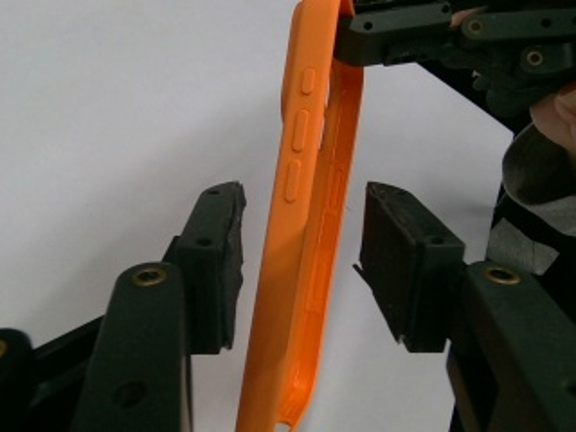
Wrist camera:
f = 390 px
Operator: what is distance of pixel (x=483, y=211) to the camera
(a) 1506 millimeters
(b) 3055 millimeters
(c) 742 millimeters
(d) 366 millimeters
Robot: (d) 366 millimeters
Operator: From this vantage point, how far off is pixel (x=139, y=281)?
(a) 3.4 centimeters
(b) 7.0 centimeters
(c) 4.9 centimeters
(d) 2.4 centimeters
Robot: (b) 7.0 centimeters
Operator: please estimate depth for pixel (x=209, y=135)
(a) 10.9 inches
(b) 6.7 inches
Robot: (a) 10.9 inches
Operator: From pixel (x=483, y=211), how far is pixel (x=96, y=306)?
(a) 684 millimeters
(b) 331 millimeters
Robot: (b) 331 millimeters
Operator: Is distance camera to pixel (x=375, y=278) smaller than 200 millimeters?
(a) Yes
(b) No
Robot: (a) Yes
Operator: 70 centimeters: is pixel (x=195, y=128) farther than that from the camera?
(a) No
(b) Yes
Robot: (a) No
